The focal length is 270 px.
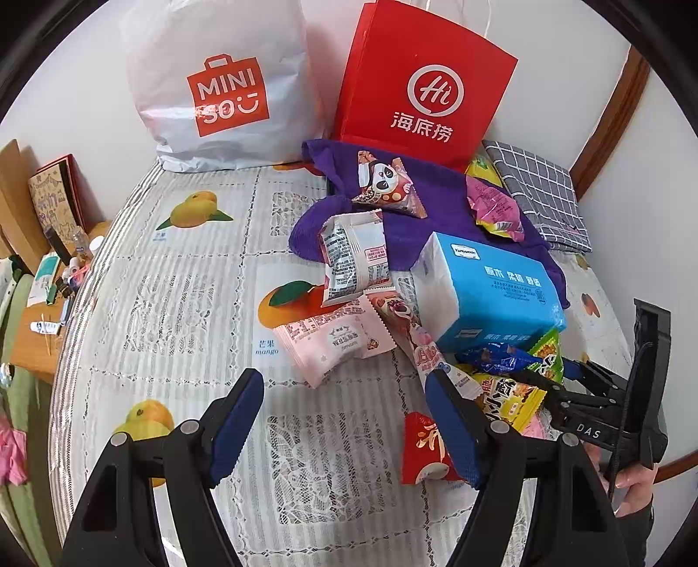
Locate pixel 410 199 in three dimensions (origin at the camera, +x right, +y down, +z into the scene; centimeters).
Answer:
(7.7, -12.0, 29.0)

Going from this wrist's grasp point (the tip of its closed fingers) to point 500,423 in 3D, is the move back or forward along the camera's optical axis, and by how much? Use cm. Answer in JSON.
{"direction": "back", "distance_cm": 6.0}

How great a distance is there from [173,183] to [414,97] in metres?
0.344

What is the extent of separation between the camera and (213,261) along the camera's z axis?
0.727ft

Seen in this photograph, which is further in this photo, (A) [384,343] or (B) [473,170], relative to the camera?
(B) [473,170]

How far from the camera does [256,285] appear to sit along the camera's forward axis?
0.218m

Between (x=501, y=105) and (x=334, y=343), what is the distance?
57.2cm

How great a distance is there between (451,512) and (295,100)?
43.1 cm

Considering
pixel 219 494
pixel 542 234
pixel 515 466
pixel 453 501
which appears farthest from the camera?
pixel 542 234

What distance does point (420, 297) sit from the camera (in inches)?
9.37

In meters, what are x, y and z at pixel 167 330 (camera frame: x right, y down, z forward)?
(-0.138, 0.021, 0.177)

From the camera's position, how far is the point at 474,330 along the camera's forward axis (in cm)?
19.2

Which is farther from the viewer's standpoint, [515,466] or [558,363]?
[558,363]

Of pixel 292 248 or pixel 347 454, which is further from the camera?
pixel 292 248

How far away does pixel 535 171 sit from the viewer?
1.416 feet

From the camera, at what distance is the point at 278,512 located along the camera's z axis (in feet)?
0.413

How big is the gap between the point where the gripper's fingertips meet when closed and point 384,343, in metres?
0.071

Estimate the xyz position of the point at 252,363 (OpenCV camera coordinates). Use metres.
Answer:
(-0.065, 0.043, 0.181)

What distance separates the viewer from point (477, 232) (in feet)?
1.102

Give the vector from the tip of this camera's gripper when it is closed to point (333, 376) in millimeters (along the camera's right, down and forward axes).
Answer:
(-7, 18, 59)

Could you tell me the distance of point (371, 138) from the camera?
1.110 ft

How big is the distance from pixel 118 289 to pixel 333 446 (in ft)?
0.752

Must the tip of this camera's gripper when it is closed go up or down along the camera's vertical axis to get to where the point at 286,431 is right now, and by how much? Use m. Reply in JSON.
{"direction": "down", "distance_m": 0.050}

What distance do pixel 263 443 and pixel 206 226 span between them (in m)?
0.213

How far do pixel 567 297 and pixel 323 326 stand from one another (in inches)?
15.94

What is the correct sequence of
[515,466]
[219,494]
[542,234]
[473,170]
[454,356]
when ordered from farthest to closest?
1. [473,170]
2. [542,234]
3. [454,356]
4. [219,494]
5. [515,466]

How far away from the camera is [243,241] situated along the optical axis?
242 millimetres
